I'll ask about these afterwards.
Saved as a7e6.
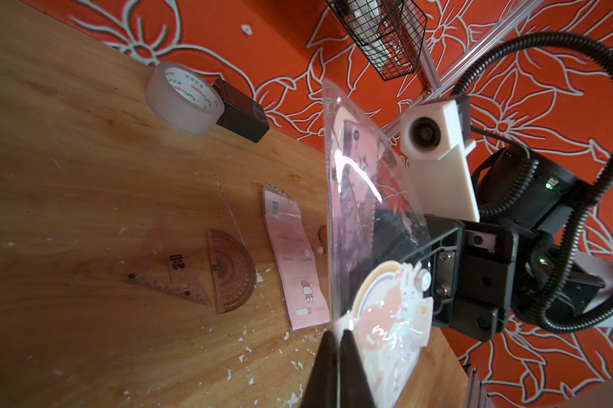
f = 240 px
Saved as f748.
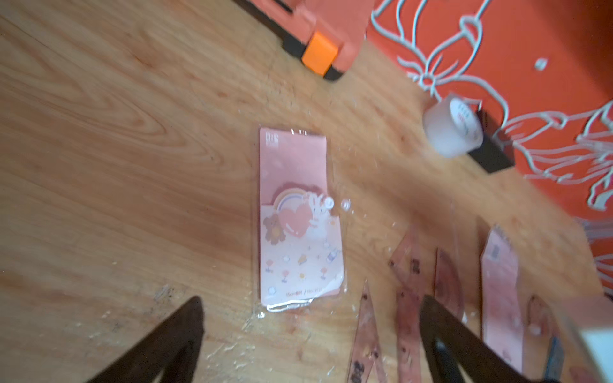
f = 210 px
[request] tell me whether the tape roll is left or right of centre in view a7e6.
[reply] left
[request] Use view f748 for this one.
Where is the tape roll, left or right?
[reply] right
